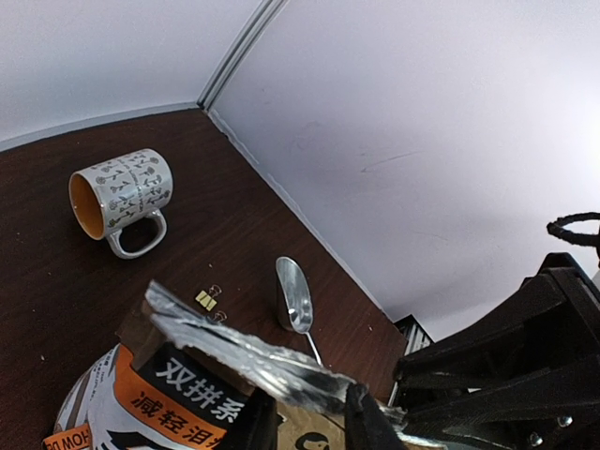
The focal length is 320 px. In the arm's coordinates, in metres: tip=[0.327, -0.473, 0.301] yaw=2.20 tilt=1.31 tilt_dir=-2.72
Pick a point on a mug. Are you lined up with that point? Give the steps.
Mug: pixel (124, 189)
Going straight down, the gripper lands at: (311, 398)
Offset right in the image ≈ -0.126 m
Offset up in the image ≈ 0.235 m
Image right, in the arm's axes = (cos(yaw), sin(yaw)) = (cos(2.20), sin(2.20)) = (-0.589, 0.808)
Image up, in the arm's axes = (-sin(yaw), cos(yaw)) = (-0.808, -0.589)
Move = offset right × image right + offset up × image up = -0.126 × (-0.589, 0.808) + 0.235 × (-0.808, -0.589) = (-0.116, -0.240) m
Target = tip + move = (0.327, -0.473) + (-0.116, -0.240) = (0.211, -0.713) m
Distance to move = √((-0.116)² + (-0.240)²) = 0.267 m
Lined up (within 0.02 m)? 0.267 ≥ 0.02, so no
